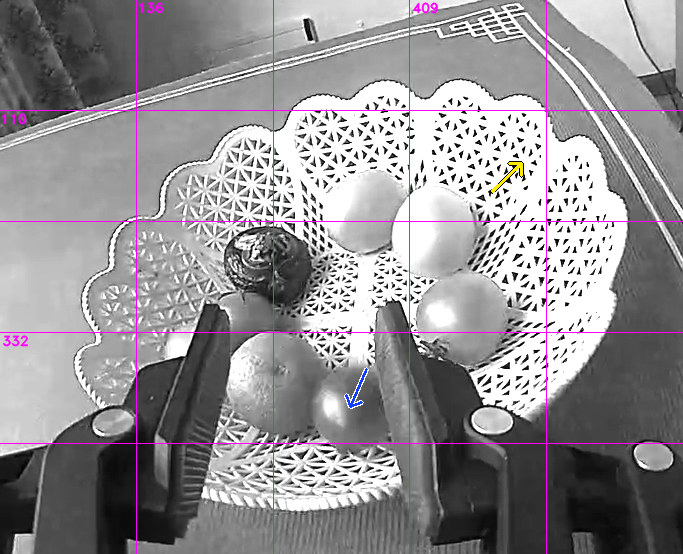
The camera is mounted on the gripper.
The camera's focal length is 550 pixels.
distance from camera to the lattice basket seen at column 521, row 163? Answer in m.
0.233 m

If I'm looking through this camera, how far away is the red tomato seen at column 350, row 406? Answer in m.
0.174 m

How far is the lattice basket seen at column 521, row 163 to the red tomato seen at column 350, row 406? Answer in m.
0.134 m

